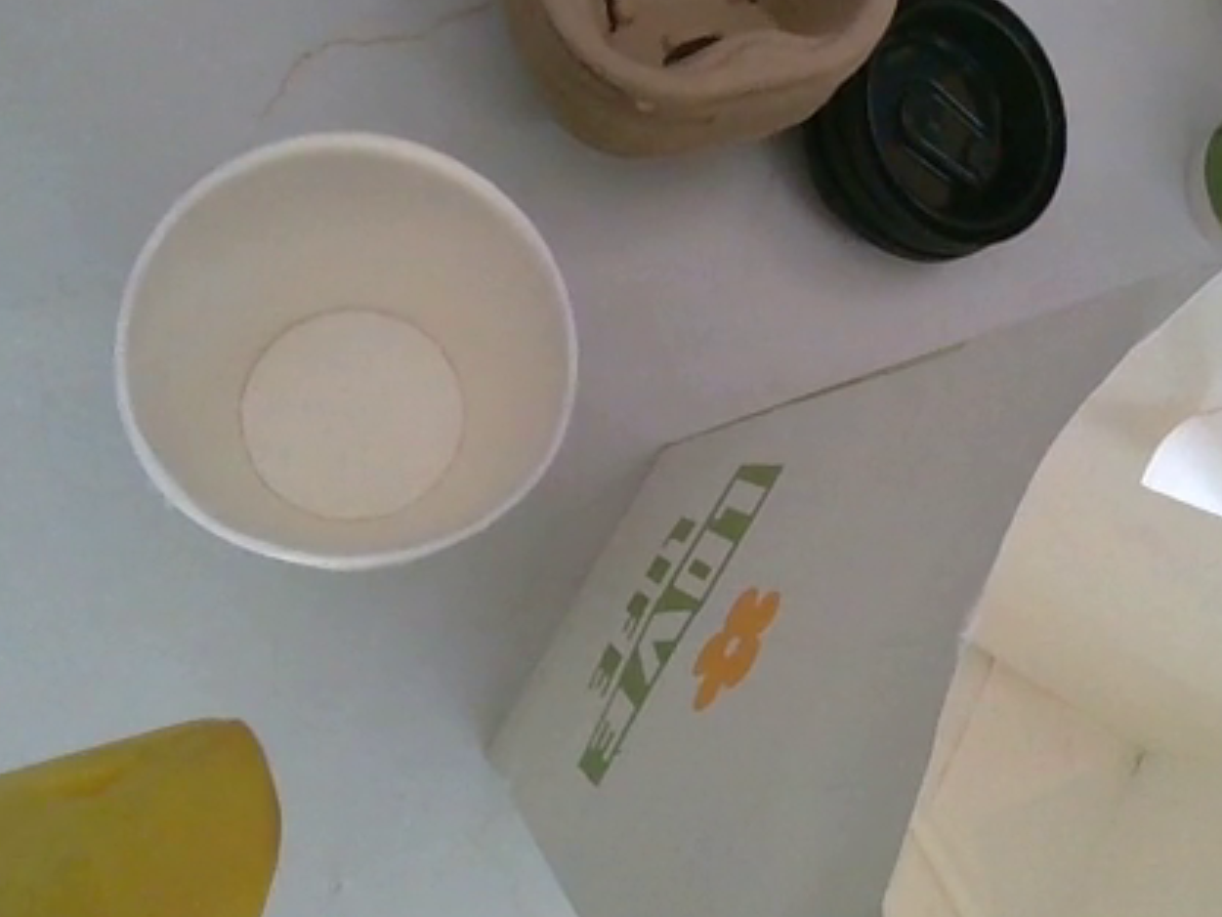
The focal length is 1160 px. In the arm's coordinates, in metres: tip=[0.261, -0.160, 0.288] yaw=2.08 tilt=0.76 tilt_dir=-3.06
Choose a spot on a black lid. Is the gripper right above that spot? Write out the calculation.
Black lid: pixel (939, 145)
Going straight down, the gripper lands at: (458, 668)
Offset right in the image ≈ 0.150 m
Offset up in the image ≈ 0.173 m
Image right, in the arm's axes = (cos(yaw), sin(yaw)) = (cos(2.08), sin(2.08)) = (-0.487, 0.873)
Image up, in the arm's axes = (-sin(yaw), cos(yaw)) = (-0.873, -0.487)
Move = offset right * image right + offset up * image up = 0.150 * (-0.487, 0.873) + 0.173 * (-0.873, -0.487) = (-0.224, 0.047) m
New position = tip + move = (0.261, -0.160) + (-0.224, 0.047) = (0.037, -0.113) m
Distance to move = sqrt((-0.224)^2 + 0.047^2) = 0.229 m
Lined up (within 0.02 m)? 0.229 >= 0.02, so no
